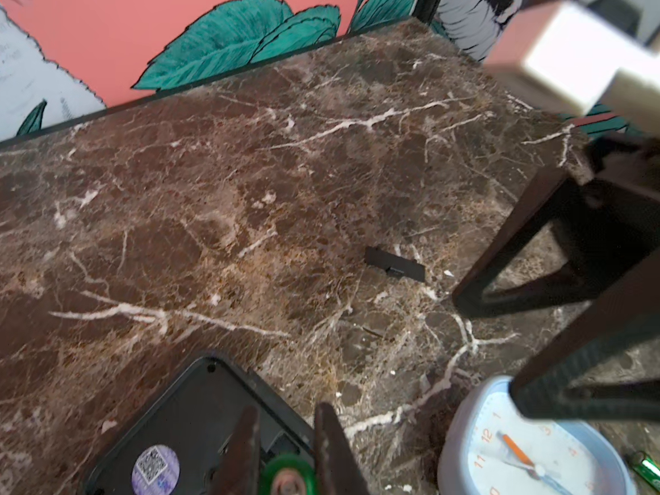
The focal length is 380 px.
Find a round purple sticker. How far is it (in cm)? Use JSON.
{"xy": [155, 475], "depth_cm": 19.6}
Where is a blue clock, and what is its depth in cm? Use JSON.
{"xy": [533, 479], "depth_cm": 22.7}
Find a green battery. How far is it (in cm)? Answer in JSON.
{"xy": [643, 465], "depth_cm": 26.7}
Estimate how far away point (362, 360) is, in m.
0.29
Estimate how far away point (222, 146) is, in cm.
39.8
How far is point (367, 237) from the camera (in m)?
0.36
